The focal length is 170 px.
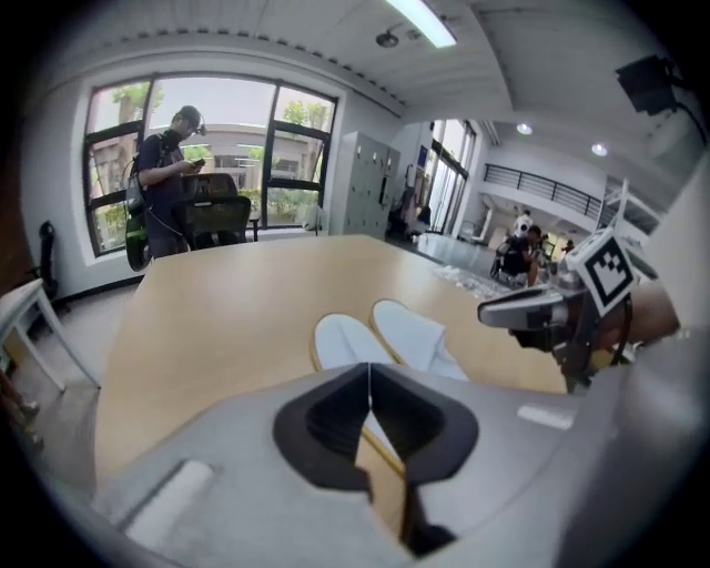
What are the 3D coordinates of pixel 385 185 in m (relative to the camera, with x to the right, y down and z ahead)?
(0.360, -1.471, 2.349)

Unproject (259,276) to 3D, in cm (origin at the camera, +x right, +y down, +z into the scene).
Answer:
(-25.1, -1.2, 37.1)

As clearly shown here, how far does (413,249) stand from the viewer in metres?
3.092

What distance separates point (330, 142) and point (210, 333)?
296.3 centimetres

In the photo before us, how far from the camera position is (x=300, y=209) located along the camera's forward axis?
2484 mm

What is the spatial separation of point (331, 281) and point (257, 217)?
50.11 inches

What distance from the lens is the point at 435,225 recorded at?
17.263ft

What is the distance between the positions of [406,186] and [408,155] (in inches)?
28.49

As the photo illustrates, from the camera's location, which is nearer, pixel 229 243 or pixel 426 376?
pixel 426 376

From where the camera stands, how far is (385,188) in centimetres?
235.9

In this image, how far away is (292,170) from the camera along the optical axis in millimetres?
2103

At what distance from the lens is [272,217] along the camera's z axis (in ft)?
7.383

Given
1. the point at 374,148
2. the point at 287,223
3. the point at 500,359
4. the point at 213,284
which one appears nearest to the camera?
the point at 500,359

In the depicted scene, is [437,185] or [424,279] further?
[437,185]

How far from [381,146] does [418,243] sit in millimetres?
2189

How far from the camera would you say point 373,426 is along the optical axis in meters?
0.145

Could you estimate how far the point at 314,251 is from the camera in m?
0.594

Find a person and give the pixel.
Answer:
(166, 179)
